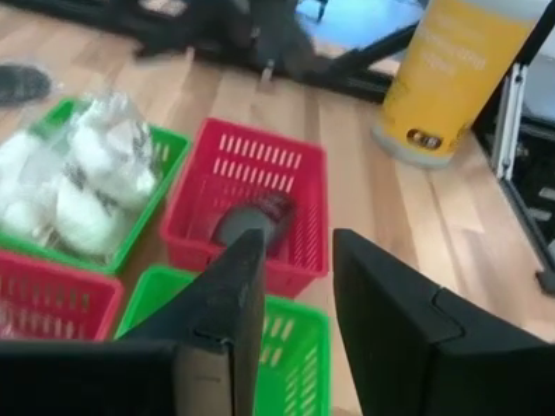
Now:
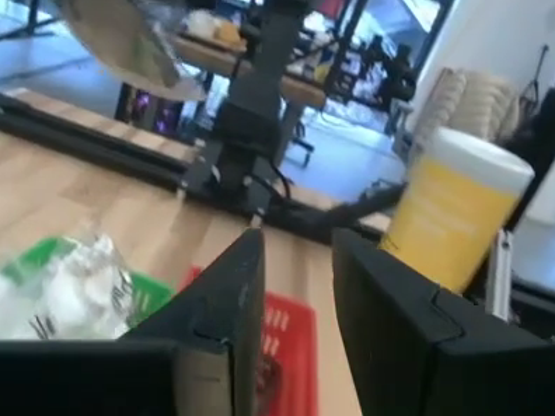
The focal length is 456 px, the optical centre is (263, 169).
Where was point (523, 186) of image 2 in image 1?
[541, 13]
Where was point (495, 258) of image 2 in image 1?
[507, 92]
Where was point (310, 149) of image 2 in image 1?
[324, 1]
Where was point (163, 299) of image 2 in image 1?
[182, 147]
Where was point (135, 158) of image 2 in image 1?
[140, 21]
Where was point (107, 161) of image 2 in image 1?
[112, 25]
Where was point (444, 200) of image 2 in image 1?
[456, 35]
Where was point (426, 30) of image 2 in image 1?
out of view
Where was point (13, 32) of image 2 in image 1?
out of view
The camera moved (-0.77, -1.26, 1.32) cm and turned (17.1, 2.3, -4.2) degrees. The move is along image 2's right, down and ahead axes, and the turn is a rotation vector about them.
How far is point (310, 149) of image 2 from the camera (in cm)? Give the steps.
In image 1: (324, 1)
Lens distortion: small
Corrected for the turn = (324, 1) rotated by (-17.1, -2.3, 4.2) degrees = (309, 148)
Disparity in x = 309 - 310 = -1 px, too small to triangulate
Depth: about 354.2 cm
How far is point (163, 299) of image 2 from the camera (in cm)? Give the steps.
In image 1: (182, 147)
Lens distortion: small
Corrected for the turn = (182, 147) rotated by (-17.1, -2.3, 4.2) degrees = (157, 279)
Disparity in y = 279 - 299 = -20 px
Pixels from centre = 279 - 169 = 110 px
Depth = (focal length * move down - pixels from centre * move ahead) / disparity = (456 * (-1.26) - 110 * 1.32) / (-20) = (-574.56 - 145.2) / (-20) = -719.76 / (-20) = 36.0 cm
